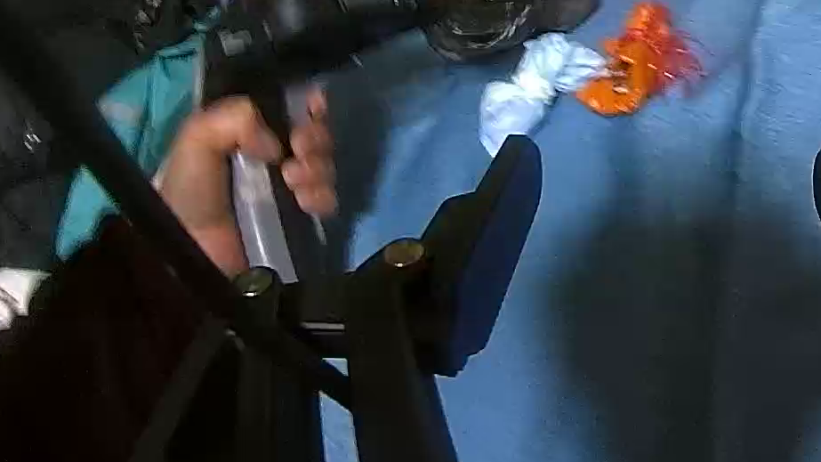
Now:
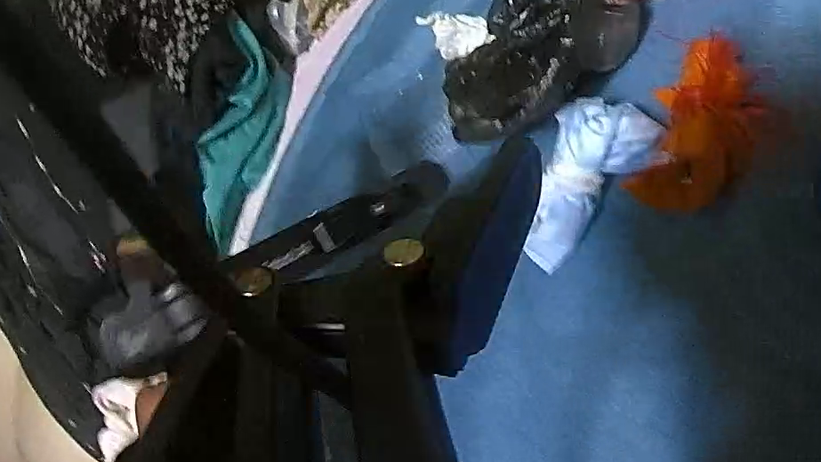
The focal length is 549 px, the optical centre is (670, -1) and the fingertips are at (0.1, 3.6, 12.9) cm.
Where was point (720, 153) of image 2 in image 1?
[648, 78]
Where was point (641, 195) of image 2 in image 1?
[585, 100]
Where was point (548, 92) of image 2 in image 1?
[518, 29]
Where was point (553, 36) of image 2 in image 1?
out of view
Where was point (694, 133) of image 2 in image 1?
[631, 65]
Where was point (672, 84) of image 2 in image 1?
[617, 34]
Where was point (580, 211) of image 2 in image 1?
[535, 110]
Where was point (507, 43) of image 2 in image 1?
out of view
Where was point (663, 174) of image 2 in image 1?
[604, 84]
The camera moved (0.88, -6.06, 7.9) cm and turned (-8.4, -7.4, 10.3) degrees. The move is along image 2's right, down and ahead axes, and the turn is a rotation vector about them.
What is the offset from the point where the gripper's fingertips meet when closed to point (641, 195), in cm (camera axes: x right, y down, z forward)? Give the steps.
In image 1: (585, 100)
Lens distortion: small
Corrected for the turn = (585, 100) rotated by (8.4, 7.4, -10.3) degrees = (669, 25)
Parallax in y = 25 - 195 = -170 px
Pixels from centre = 25 - (-1) = 26 px
Depth = (focal length · move down - pixels from centre · move ahead) / parallax = (549 · (-6.06) - 26 · 7.9) / (-170) = (-3326.94 - 205.4) / (-170) = -3532.34 / (-170) = 20.8 cm
Right of the camera ≈ -1.2 cm
Down from the camera ≈ 7.8 cm
Offset = (right, down, depth) - fingertips = (-1.2, 7.8, 20.8) - (0.1, 3.6, 12.9) = (-1.3, 4.2, 7.9) cm
Is that point where the fingertips would close? no
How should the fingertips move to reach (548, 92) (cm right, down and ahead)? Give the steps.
In image 1: (518, 29)
Lens distortion: small
Corrected for the turn = (518, 29) rotated by (8.4, 7.4, -10.3) degrees = (592, -31)
Parallax in y = -31 - 92 = -123 px
Pixels from centre = -31 - (-1) = -30 px
Depth = (focal length · move down - pixels from centre · move ahead) / parallax = (549 · (-6.06) - (-30) · 7.9) / (-123) = (-3326.94 - (-237)) / (-123) = -3089.94 / (-123) = 25.1 cm
Right of the camera ≈ -5.8 cm
Down from the camera ≈ 4.3 cm
Offset = (right, down, depth) - fingertips = (-5.8, 4.3, 25.1) - (0.1, 3.6, 12.9) = (-5.9, 0.7, 12.2) cm
Is that point where the fingertips would close? no
